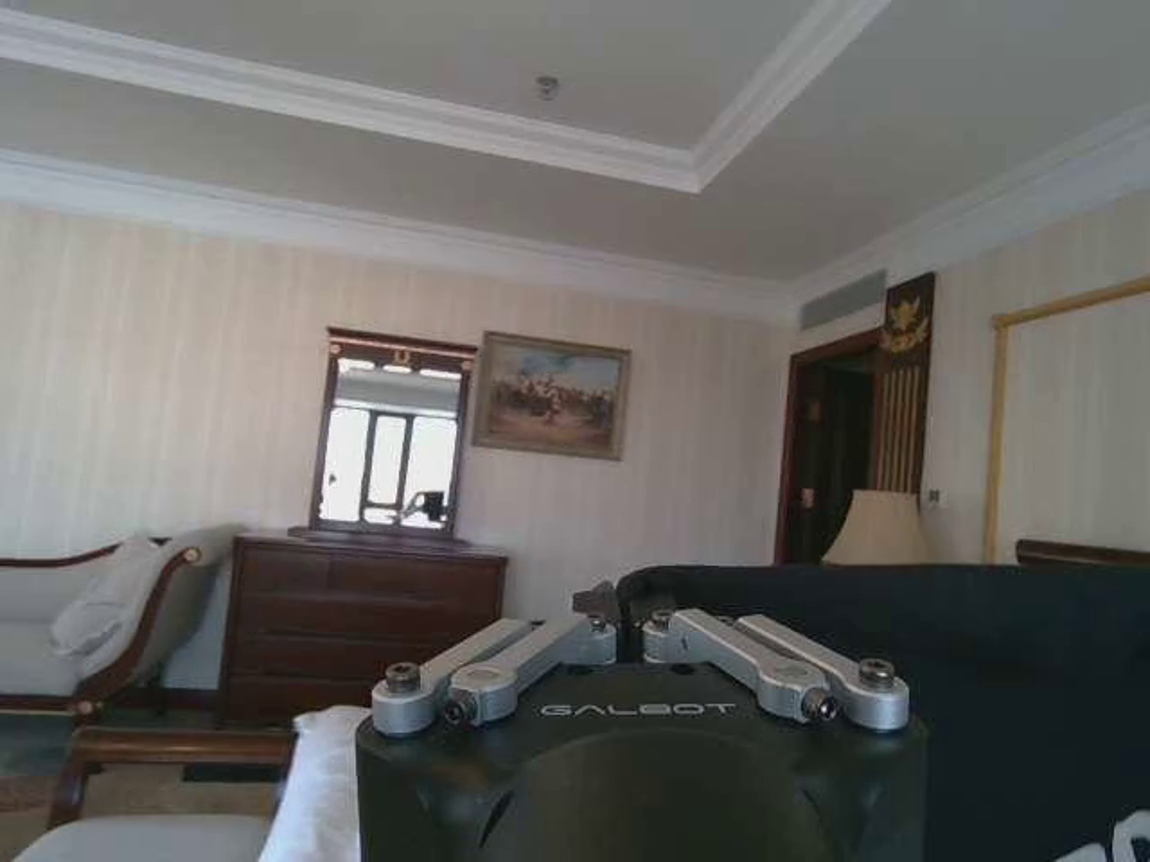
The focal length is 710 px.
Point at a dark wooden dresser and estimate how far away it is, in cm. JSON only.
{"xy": [362, 620], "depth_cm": 306.8}
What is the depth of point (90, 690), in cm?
258.7
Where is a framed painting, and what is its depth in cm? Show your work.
Location: (552, 397)
Endpoints: (474, 388), (624, 404)
Size in the image = √((624 - 474)² + (404 - 388)²) = 151 px
Real size ≈ 81.2 cm
Depth = focal length · real size / size in the image = 710 · 81.2 / 151 = 381.8 cm
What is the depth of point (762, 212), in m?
3.121
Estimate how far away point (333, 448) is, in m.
3.486
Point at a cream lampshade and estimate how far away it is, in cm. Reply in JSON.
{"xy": [881, 528], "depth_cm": 263.8}
